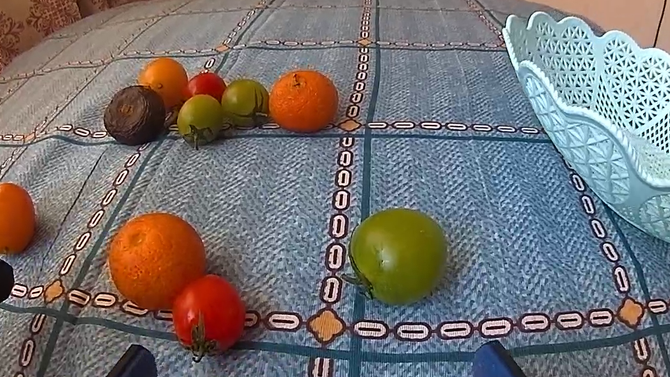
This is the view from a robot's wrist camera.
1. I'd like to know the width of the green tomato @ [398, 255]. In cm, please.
3.5
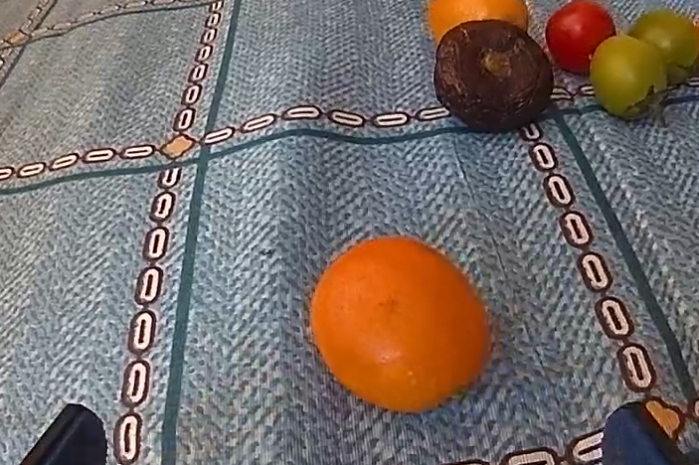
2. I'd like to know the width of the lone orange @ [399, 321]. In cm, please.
3.7
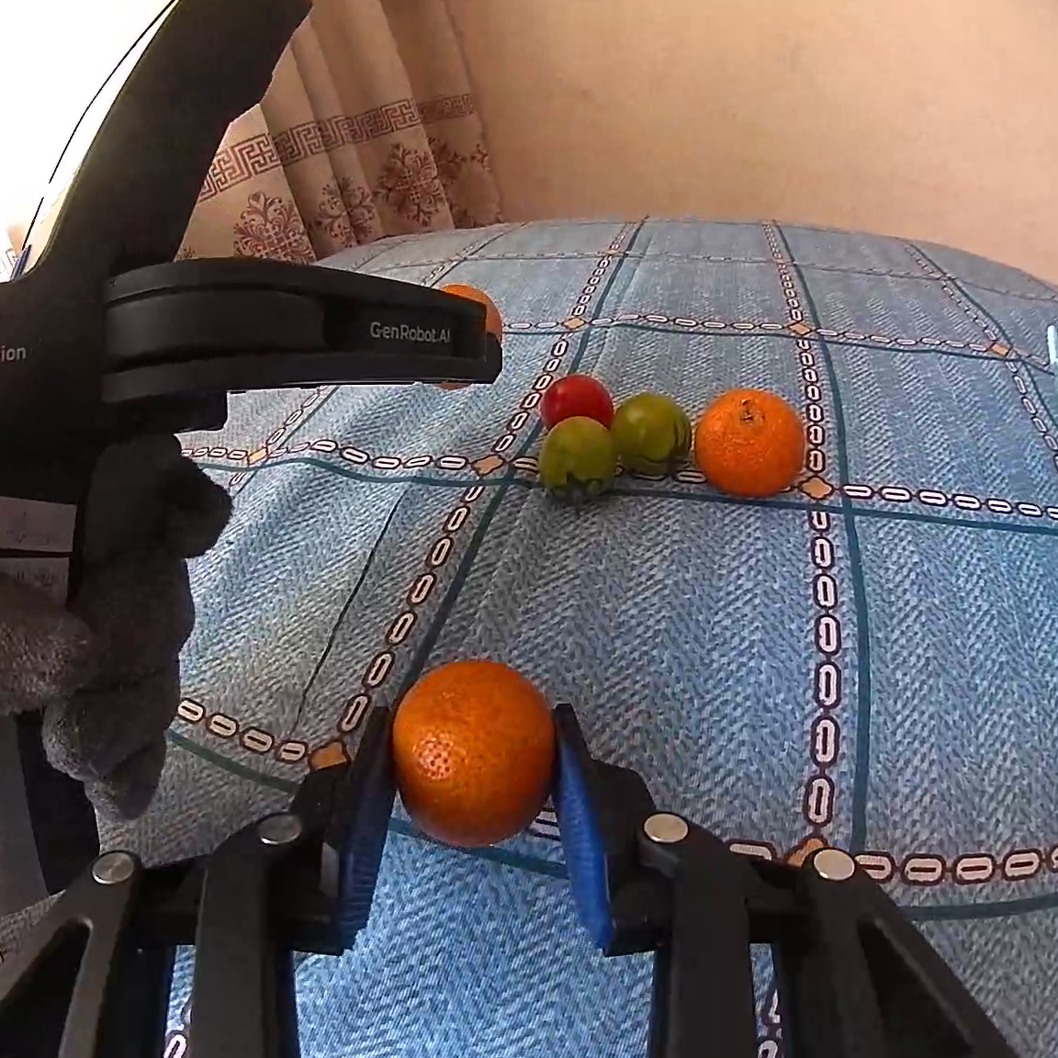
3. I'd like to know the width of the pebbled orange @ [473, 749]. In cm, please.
3.2
